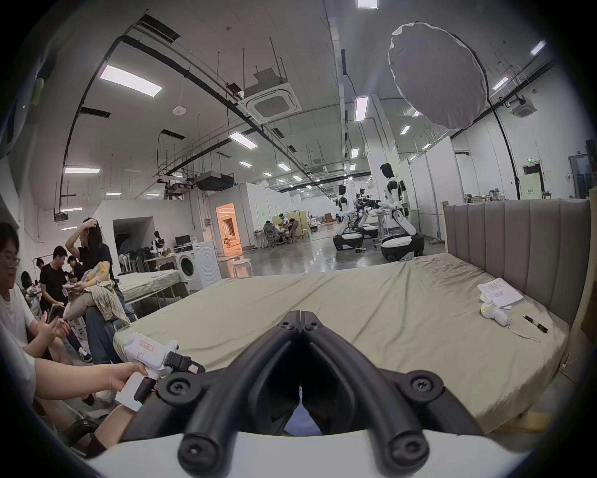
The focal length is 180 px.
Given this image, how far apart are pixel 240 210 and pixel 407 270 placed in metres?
7.98

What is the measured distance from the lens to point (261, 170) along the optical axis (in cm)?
915.4

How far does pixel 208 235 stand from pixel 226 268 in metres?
4.12

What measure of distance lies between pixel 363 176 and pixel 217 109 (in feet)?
23.32

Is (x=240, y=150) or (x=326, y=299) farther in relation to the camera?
(x=240, y=150)

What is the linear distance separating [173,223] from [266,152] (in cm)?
584.7

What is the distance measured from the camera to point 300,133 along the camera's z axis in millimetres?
7472

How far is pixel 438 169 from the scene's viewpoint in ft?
7.69

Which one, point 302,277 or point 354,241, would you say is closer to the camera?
point 302,277

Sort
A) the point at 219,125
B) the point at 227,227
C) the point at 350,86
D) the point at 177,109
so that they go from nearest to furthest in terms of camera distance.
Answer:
the point at 177,109, the point at 350,86, the point at 219,125, the point at 227,227

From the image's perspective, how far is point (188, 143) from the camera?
608.9 centimetres

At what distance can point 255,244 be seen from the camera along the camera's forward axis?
8.08 meters

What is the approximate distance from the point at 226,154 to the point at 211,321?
31.799 feet

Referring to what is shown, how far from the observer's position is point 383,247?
8.560 ft

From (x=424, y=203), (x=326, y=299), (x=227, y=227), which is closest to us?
(x=326, y=299)

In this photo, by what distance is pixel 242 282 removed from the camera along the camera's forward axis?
4.510 ft

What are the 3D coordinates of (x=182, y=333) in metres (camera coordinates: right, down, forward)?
(-0.525, 0.430, 0.620)

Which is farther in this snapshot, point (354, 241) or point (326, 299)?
point (354, 241)

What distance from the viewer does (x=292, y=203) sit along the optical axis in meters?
9.72

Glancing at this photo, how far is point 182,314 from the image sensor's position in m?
0.85

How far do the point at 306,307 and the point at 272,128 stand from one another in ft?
26.93

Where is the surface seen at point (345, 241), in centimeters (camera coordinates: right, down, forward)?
(112.9, 6.7, 410.7)

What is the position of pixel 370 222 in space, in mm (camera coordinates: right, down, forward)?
(2441, -563, 5610)
